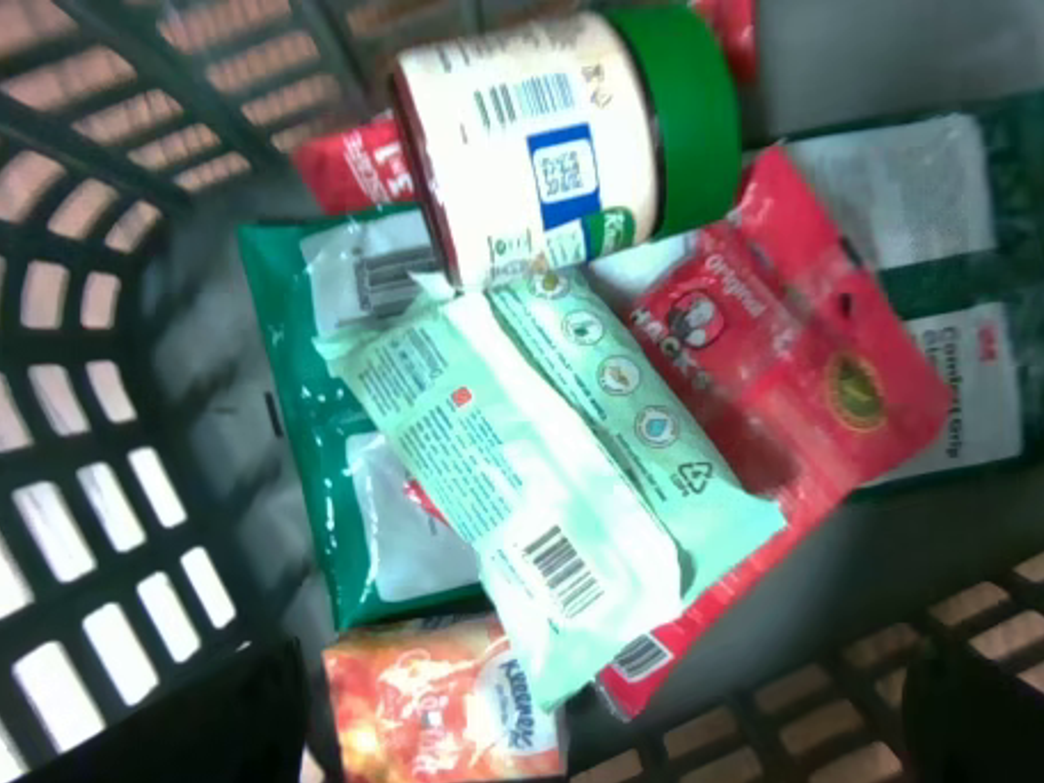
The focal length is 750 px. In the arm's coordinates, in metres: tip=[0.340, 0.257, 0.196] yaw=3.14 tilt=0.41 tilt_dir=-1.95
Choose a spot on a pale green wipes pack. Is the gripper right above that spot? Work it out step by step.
Pale green wipes pack: at (507, 459)
Spot straight below the gripper: (533, 505)
Error right in the picture ≈ -0.007 m
Error up in the picture ≈ 0.012 m
Picture right, in the arm's axes = (cos(yaw), sin(yaw)) = (cos(3.14), sin(3.14)) = (-1.000, 0.002)
Picture up, in the arm's axes = (-sin(yaw), cos(yaw)) = (-0.002, -1.000)
Move = error right × picture right + error up × picture up = -0.007 × (-1.000, 0.002) + 0.012 × (-0.002, -1.000) = (0.007, -0.012) m
New position = tip + move = (0.340, 0.257) + (0.007, -0.012) = (0.347, 0.245) m
Distance to move = √(0.007² + (-0.012)²) = 0.014 m
Lined up (within 0.02 m)? 0.014 < 0.02, so yes
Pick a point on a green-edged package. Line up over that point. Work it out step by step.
Green-edged package: at (408, 575)
Spot straight below the gripper: (533, 505)
Error right in the picture ≈ -0.040 m
Error up in the picture ≈ -0.035 m
Picture right, in the arm's axes = (cos(yaw), sin(yaw)) = (cos(3.14), sin(3.14)) = (-1.000, 0.002)
Picture up, in the arm's axes = (-sin(yaw), cos(yaw)) = (-0.002, -1.000)
Move = error right × picture right + error up × picture up = -0.040 × (-1.000, 0.002) + (-0.035) × (-0.002, -1.000) = (0.040, 0.035) m
New position = tip + move = (0.340, 0.257) + (0.040, 0.035) = (0.380, 0.292) m
Distance to move = √(0.040² + 0.035²) = 0.053 m
Lined up already (within 0.02 m)? 0.053 ≥ 0.02, so no
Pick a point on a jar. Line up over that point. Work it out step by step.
Jar: at (566, 113)
Spot straight below the gripper: (533, 505)
Error right in the picture ≈ 0.007 m
Error up in the picture ≈ 0.103 m
Picture right, in the arm's axes = (cos(yaw), sin(yaw)) = (cos(3.14), sin(3.14)) = (-1.000, 0.002)
Picture up, in the arm's axes = (-sin(yaw), cos(yaw)) = (-0.002, -1.000)
Move = error right × picture right + error up × picture up = 0.007 × (-1.000, 0.002) + 0.103 × (-0.002, -1.000) = (-0.007, -0.103) m
New position = tip + move = (0.340, 0.257) + (-0.007, -0.103) = (0.333, 0.154) m
Distance to move = √((-0.007)² + (-0.103)²) = 0.103 m
Lined up already (within 0.02 m)? 0.103 ≥ 0.02, so no
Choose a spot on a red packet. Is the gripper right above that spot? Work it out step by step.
Red packet: at (349, 161)
Spot straight below the gripper: (533, 505)
Error right in the picture ≈ -0.055 m
Error up in the picture ≈ 0.102 m
Picture right, in the arm's axes = (cos(yaw), sin(yaw)) = (cos(3.14), sin(3.14)) = (-1.000, 0.002)
Picture up, in the arm's axes = (-sin(yaw), cos(yaw)) = (-0.002, -1.000)
Move = error right × picture right + error up × picture up = -0.055 × (-1.000, 0.002) + 0.102 × (-0.002, -1.000) = (0.055, -0.102) m
New position = tip + move = (0.340, 0.257) + (0.055, -0.102) = (0.395, 0.155) m
Distance to move = √(0.055² + (-0.102)²) = 0.116 m
Lined up (within 0.02 m)? 0.116 ≥ 0.02, so no
